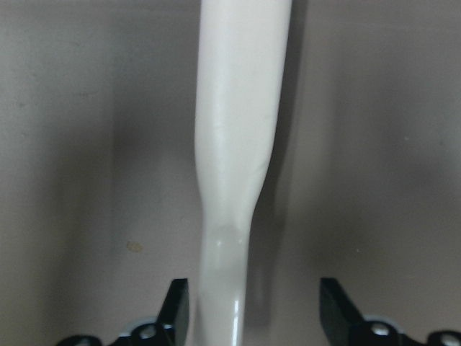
how far from the brush handle are the gripper tips right now
Use cm.
11.8cm
